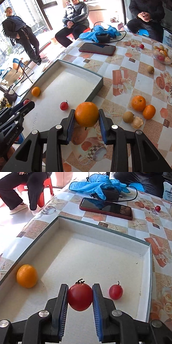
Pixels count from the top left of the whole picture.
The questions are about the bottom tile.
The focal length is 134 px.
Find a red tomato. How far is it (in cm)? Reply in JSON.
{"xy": [80, 297], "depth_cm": 10.7}
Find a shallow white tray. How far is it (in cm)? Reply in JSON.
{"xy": [147, 280], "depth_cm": 19.8}
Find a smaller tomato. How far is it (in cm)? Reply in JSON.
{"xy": [116, 291], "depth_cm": 18.9}
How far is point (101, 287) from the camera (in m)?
0.210
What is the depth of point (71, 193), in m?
0.441
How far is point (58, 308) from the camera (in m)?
0.083
